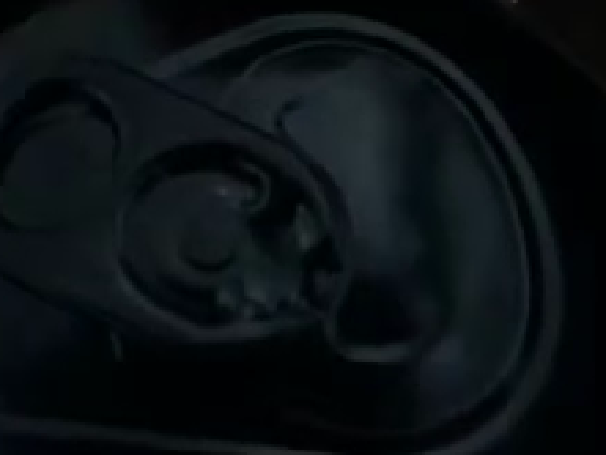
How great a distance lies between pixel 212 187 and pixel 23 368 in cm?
2.2

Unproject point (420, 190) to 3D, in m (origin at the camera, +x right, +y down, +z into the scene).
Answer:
(0.010, -0.003, 0.079)

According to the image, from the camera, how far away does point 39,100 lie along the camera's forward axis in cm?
7.2

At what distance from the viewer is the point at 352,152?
3.12 inches

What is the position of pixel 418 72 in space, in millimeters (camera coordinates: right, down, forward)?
(9, -13, 79)

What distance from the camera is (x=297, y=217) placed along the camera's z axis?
76 millimetres

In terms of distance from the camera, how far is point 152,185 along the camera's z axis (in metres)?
0.073

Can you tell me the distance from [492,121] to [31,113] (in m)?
0.038

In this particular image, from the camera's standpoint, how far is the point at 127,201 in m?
0.072

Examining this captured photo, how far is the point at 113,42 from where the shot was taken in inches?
3.13

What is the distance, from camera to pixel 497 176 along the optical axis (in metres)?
0.078

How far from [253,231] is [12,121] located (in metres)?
0.022

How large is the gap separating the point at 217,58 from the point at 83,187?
1.7 centimetres

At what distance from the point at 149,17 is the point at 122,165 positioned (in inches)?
0.64

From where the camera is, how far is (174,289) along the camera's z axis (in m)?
0.072

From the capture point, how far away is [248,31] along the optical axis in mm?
78

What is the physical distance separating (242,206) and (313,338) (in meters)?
0.012

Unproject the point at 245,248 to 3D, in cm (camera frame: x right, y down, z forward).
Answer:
(-0.5, 0.2, 7.4)
